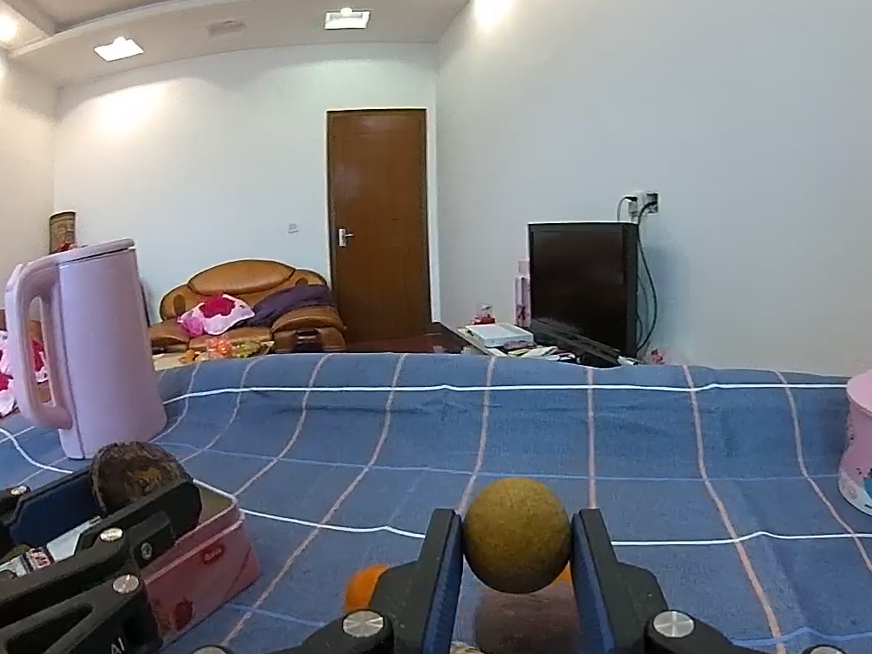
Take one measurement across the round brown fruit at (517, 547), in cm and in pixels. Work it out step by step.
Real size ~ 2.6 cm
Endpoints: (517, 477), (517, 593)
Size in pixels = 593 - 477 = 116 px
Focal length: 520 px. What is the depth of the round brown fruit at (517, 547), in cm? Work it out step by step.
Distance = focal length * real size / size in pixels = 520 * 2.6 / 116 = 11.7 cm
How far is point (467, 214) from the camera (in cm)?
353.0
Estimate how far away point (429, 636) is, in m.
0.076
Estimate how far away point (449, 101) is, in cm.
366.9
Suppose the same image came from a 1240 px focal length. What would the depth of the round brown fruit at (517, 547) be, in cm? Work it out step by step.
Distance = focal length * real size / size in pixels = 1240 * 2.6 / 116 = 27.8 cm
